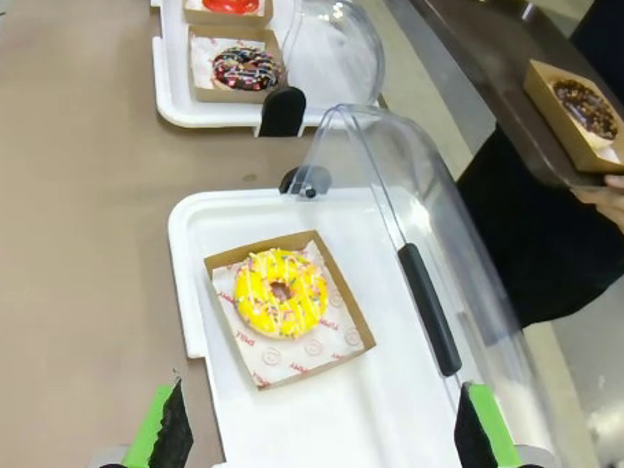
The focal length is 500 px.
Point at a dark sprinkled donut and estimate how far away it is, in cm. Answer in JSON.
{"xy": [243, 67], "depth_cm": 62.4}
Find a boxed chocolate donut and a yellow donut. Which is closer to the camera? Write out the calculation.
Boxed chocolate donut: at (590, 129), depth ≈ 39.6 cm
Yellow donut: at (279, 287), depth ≈ 48.5 cm
Comparison: 39.6 < 48.5
Closer: boxed chocolate donut
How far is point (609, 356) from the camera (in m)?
1.851
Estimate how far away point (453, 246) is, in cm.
37.9
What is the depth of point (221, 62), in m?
0.620
